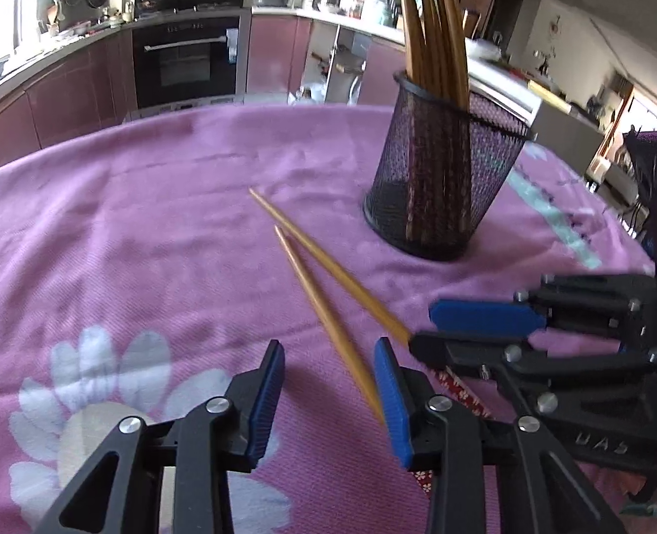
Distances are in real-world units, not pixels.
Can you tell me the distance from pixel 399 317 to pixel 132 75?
2196 mm

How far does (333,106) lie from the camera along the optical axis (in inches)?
11.14

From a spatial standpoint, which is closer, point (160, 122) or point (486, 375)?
point (486, 375)

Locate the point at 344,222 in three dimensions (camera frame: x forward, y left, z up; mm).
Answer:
(190, -10, 28)

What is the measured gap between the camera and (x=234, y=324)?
131mm

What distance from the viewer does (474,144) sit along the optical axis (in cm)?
12.3

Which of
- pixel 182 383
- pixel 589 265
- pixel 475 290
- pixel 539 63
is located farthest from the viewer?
pixel 539 63

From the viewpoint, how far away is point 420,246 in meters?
0.176

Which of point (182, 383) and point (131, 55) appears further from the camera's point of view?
point (131, 55)

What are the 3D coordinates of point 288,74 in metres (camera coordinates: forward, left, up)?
(1.894, 0.297, 1.410)

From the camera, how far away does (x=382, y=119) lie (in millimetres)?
291

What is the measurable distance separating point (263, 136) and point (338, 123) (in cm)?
7.8

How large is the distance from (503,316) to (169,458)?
0.142 m

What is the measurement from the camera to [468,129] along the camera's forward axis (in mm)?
119

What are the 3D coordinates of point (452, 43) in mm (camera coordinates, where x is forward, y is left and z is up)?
(143, -79, 144)

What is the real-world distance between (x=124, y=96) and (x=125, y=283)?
2144 mm

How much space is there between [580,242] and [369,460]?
1.025ft

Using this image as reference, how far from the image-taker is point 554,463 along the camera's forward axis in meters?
0.046

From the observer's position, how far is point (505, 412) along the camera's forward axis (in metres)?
0.120

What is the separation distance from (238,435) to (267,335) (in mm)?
65

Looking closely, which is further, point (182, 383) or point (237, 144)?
point (237, 144)

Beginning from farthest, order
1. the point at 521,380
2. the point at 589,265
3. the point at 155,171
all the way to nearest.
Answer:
the point at 589,265 > the point at 155,171 > the point at 521,380

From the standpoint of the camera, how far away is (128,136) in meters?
0.209
